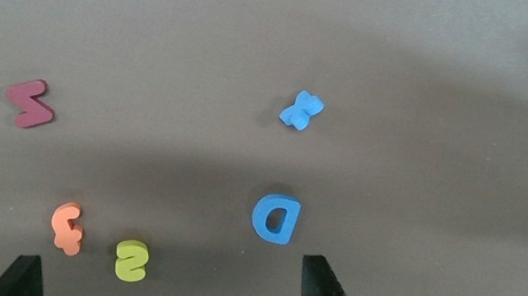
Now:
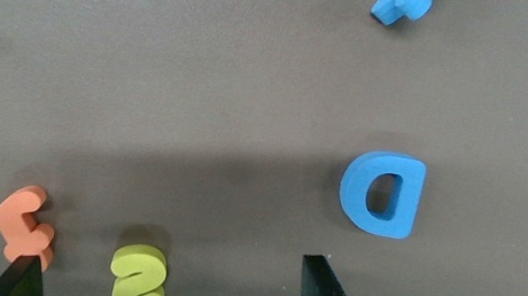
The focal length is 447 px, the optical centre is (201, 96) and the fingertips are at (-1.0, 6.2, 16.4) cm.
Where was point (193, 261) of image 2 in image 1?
[165, 250]
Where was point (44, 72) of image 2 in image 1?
[87, 134]
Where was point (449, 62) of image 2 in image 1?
[319, 147]
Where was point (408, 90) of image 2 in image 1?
[295, 161]
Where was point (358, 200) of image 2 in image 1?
[262, 220]
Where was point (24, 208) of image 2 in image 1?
[69, 216]
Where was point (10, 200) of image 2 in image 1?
[61, 210]
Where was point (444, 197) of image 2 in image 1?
[310, 222]
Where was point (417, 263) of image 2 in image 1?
[292, 258]
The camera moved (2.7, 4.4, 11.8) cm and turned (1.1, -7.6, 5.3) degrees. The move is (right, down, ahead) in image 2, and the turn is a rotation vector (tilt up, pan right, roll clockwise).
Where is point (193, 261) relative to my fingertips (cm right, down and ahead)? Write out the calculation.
In image 1: (165, 250)
Lens distortion: small
With the camera's turn undone = (165, 250) rotated by (-1.1, 7.6, -5.3) degrees = (239, 260)
Parallax in x = 239 - 193 = 46 px
Pixels from centre = 239 - 201 = 38 px
Depth = (focal length * move right - pixels from centre * move ahead) / parallax = (447 * 2.7 - 38 * 11.8) / 46 = (1206.9 - 448.4) / 46 = 758.5 / 46 = 16.5 cm
Right of the camera = (x - centre x) * depth / focal length = (193 - 201) * 16.5 / 447 = -0.3 cm
Down from the camera = (y - centre y) * depth / focal length = (261 - 96) * 16.5 / 447 = 6.1 cm
From the fingertips = (right, down, depth) - fingertips = (-0.3, 6.1, 16.5) - (-1.0, 6.2, 16.4) = (0.7, -0.1, 0.1) cm
Between the fingers? yes
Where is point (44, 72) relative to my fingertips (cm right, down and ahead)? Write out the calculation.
In image 1: (87, 134)
Lens distortion: small
With the camera's turn undone = (87, 134) rotated by (-1.1, 7.6, -5.3) degrees = (152, 149)
Parallax in x = 152 - 44 = 108 px
Pixels from centre = 152 - 201 = -49 px
Depth = (focal length * move right - pixels from centre * move ahead) / parallax = (447 * 2.7 - (-49) * 11.8) / 108 = (1206.9 - (-578.2)) / 108 = 1785.1 / 108 = 16.5 cm
Right of the camera = (x - centre x) * depth / focal length = (44 - 201) * 16.5 / 447 = -5.8 cm
Down from the camera = (y - centre y) * depth / focal length = (72 - 96) * 16.5 / 447 = -0.9 cm
From the fingertips = (right, down, depth) - fingertips = (-5.8, -0.9, 16.5) - (-1.0, 6.2, 16.4) = (-4.8, -7.1, 0.1) cm
Between the fingers? no
